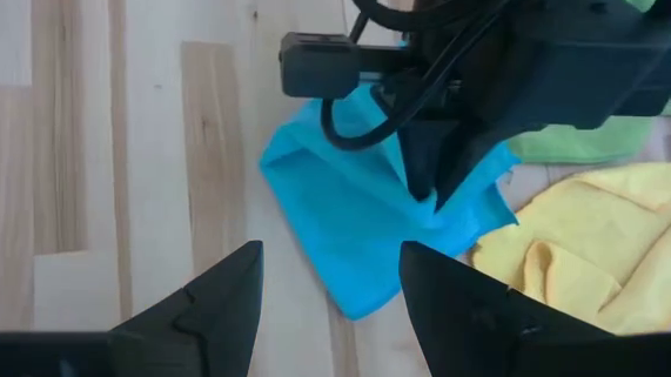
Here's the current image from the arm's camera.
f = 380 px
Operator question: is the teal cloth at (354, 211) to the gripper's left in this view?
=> no
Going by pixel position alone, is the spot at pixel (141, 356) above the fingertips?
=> no
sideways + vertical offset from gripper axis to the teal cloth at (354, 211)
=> right 3.0cm, down 5.5cm
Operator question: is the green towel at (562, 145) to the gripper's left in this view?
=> no
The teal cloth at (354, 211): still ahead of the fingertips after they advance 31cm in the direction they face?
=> no
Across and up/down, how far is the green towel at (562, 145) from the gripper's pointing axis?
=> right 24.7cm, down 3.3cm
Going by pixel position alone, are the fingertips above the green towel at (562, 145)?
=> no
